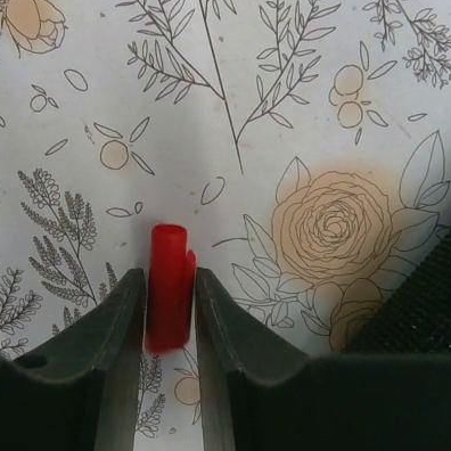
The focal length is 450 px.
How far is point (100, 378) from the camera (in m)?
0.071
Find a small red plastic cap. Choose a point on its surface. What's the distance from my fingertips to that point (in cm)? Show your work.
Where the fingertips would meet: at (170, 277), depth: about 14.9 cm
Small red plastic cap: at (170, 272), depth: about 14.1 cm
Forward = object depth - fingertip depth = 14.1 - 14.9 = -0.8 cm
Right of the fingertips: about 0.0 cm
Down from the fingertips: about -0.3 cm
Total distance = sqrt(forward^2 + right^2 + down^2) = sqrt((-0.8)^2 + 0.0^2 + (-0.3)^2) = 0.9 cm
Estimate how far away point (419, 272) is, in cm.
13.8
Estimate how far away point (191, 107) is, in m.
0.140
